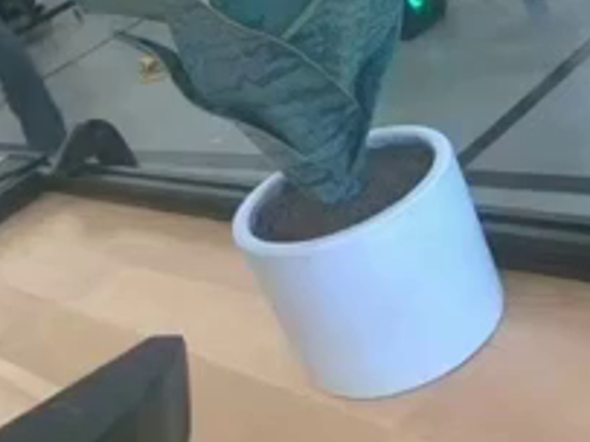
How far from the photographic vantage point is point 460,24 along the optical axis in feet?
10.729

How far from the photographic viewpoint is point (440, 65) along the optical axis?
315.5 centimetres

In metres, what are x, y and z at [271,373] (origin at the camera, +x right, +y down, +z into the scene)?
(-0.009, 0.068, 0.417)

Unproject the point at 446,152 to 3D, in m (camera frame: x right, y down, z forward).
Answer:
(0.063, -0.028, 0.383)

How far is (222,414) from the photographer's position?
0.406m

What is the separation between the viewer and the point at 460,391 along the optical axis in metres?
0.355

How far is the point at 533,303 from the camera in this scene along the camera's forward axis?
1.260 ft

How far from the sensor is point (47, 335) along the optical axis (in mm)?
550

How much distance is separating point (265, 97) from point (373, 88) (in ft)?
0.151

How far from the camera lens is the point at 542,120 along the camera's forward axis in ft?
8.381

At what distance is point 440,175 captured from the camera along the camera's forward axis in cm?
37.3

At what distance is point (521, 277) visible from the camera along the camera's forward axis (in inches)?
15.87

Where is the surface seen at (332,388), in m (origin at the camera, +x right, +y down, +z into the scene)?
(0.017, 0.069, 0.385)

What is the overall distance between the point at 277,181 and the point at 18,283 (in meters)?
0.299
